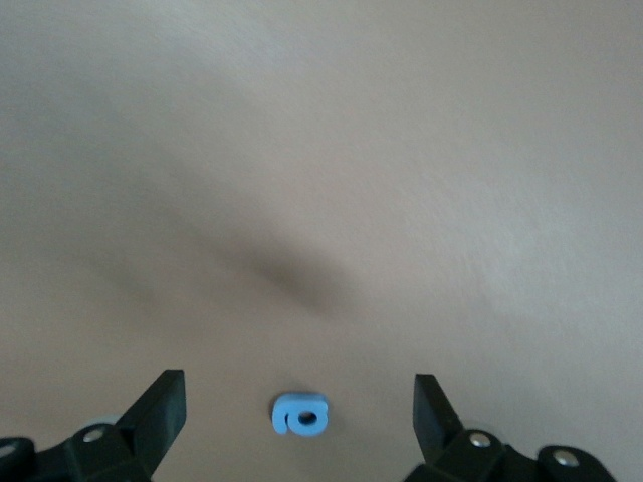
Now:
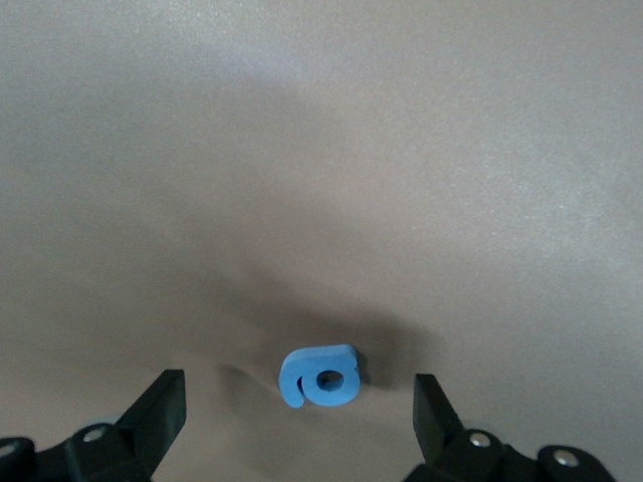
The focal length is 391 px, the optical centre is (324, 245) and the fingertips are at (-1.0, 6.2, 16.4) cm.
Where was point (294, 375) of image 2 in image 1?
[283, 411]
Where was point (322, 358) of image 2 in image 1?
[303, 402]
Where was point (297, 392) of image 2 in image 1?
[284, 423]
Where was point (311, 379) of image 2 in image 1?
[295, 415]
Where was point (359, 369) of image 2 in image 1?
[328, 412]
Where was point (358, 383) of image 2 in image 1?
[325, 422]
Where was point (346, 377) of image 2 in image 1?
[319, 417]
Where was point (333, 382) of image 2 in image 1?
[309, 420]
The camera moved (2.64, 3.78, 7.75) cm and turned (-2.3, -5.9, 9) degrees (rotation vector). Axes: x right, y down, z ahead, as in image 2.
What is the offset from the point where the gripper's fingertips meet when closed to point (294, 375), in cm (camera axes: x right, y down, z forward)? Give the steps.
Match in image 1: (283, 411)
Lens distortion: small
Corrected for the turn = (283, 411) rotated by (2.3, 5.9, -9) degrees = (348, 394)
Parallax in x = 348 - 294 = 54 px
Pixels from centre = 348 - 324 = 24 px
Depth = (focal length * move right - pixels from centre * move ahead) / parallax = (391 * 2.64 - 24 * 7.75) / 54 = (1032.24 - 186) / 54 = 846.24 / 54 = 15.7 cm
Right of the camera = (x - centre x) * depth / focal length = (294 - 324) * 15.7 / 391 = -1.2 cm
Down from the camera = (y - centre y) * depth / focal length = (375 - 245) * 15.7 / 391 = 5.2 cm
Offset = (right, down, depth) - fingertips = (-1.2, 5.2, 15.7) - (-1.0, 6.2, 16.4) = (-0.2, -1.0, -0.7) cm
Is that point where the fingertips would close? maybe
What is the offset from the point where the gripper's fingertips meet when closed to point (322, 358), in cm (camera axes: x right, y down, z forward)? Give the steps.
Match in image 1: (303, 402)
Lens distortion: small
Corrected for the turn = (303, 402) rotated by (2.3, 5.9, -9) degrees = (366, 383)
Parallax in x = 366 - 322 = 44 px
Pixels from centre = 366 - 324 = 42 px
Depth = (focal length * move right - pixels from centre * move ahead) / parallax = (391 * 2.64 - 42 * 7.75) / 44 = (1032.24 - 325.5) / 44 = 706.74 / 44 = 16.1 cm
Right of the camera = (x - centre x) * depth / focal length = (322 - 324) * 16.1 / 391 = -0.1 cm
Down from the camera = (y - centre y) * depth / focal length = (358 - 245) * 16.1 / 391 = 4.7 cm
Offset = (right, down, depth) - fingertips = (-0.1, 4.7, 16.1) - (-1.0, 6.2, 16.4) = (0.9, -1.5, -0.3) cm
Is that point where the fingertips would close? maybe
